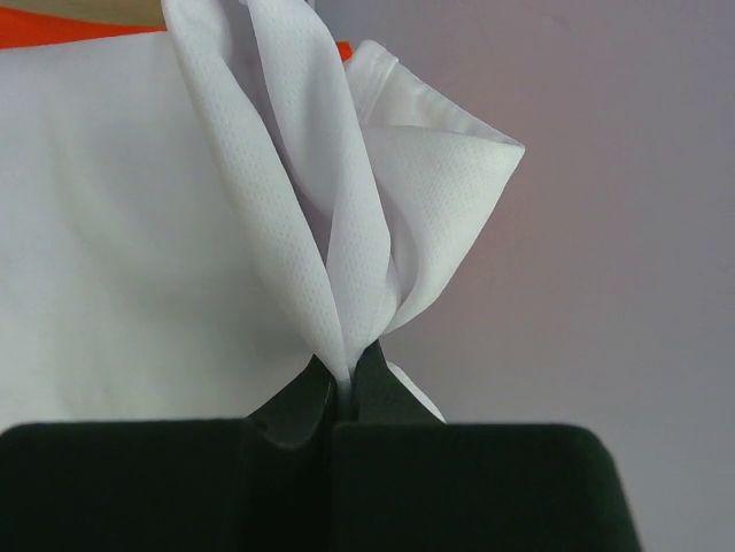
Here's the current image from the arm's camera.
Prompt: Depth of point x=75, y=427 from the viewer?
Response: Depth: 34 mm.

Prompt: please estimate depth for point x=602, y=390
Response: It's roughly 314 mm from the lens.

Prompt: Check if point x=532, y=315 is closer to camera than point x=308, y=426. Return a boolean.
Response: False

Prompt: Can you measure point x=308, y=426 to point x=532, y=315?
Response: They're about 299 mm apart.

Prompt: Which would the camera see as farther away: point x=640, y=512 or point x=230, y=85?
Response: My answer is point x=640, y=512.

